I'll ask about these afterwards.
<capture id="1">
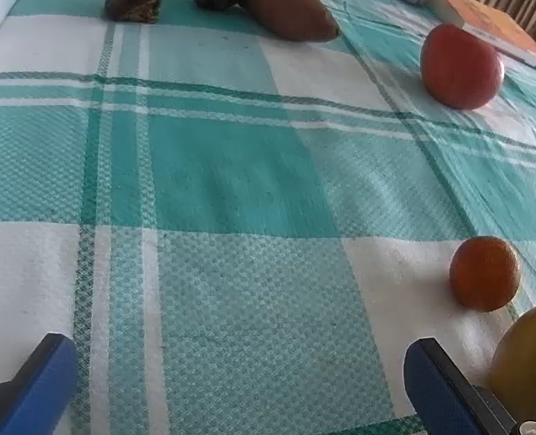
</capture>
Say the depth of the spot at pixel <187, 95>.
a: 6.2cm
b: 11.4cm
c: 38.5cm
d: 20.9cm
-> d
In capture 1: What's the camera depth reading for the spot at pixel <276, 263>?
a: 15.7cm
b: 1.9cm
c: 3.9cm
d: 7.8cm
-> a
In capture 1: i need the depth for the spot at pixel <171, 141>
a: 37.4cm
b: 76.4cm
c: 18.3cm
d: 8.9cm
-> c
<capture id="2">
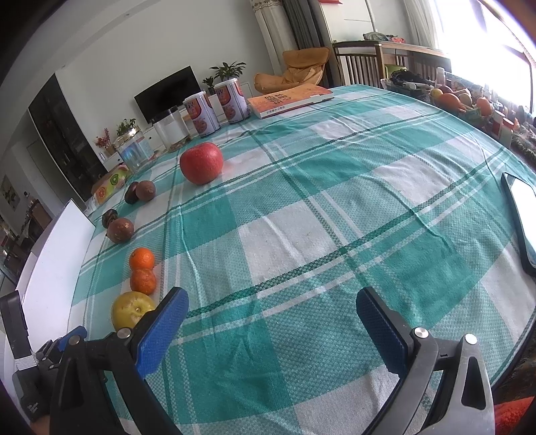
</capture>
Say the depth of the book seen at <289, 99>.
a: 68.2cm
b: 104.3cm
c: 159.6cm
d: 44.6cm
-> d
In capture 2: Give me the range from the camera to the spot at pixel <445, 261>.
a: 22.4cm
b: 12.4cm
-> b
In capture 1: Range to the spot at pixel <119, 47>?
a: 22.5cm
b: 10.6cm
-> a
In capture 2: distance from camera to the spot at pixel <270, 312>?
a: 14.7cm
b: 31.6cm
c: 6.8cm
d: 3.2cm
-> a
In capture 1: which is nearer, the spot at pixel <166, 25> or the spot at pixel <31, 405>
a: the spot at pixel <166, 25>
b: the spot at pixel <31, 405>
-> b
